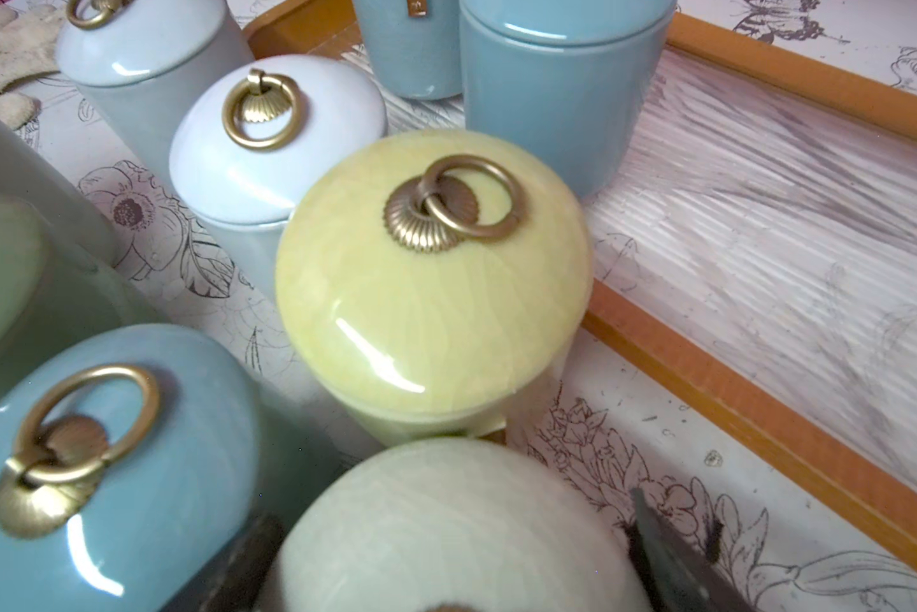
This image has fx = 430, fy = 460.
**Turn the photo upside down with a half-turn. Is the white canister seen at column 281, row 120 then to the right or left of the pale yellow canister seen at column 433, row 298?**
right

**Does a band rising from the image's bottom edge touch the pale yellow canister seen at column 433, row 298 before it touches the white canister seen at column 281, row 120?**
yes

